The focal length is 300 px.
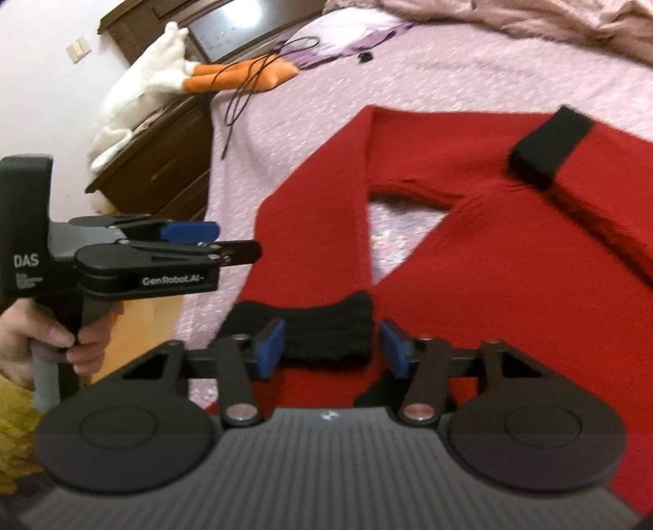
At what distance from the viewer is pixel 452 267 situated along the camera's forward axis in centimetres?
17.5

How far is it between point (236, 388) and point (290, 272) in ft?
0.480

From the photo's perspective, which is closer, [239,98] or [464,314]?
[464,314]

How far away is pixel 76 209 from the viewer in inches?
35.81

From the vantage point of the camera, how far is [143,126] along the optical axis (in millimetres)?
709

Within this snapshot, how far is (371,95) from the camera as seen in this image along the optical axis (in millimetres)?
399

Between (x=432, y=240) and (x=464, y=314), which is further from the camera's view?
(x=432, y=240)

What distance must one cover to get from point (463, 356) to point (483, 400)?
29mm

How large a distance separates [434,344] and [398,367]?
0.047ft

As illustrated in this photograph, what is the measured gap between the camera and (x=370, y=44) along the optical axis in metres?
0.589

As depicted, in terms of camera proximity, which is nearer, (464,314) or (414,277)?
(464,314)

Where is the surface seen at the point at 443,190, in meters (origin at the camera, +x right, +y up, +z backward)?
(0.082, 0.044, -0.208)

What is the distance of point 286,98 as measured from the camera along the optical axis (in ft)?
1.688

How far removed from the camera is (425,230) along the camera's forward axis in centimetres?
21.3

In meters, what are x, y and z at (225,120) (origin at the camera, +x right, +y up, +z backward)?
(-0.247, 0.307, -0.638)

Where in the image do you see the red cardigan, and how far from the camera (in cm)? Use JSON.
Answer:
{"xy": [509, 285], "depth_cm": 15.4}

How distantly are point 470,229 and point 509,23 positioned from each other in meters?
0.558

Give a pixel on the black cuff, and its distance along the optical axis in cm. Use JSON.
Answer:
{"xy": [309, 330], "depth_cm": 16.9}

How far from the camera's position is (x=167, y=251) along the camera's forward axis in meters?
0.161
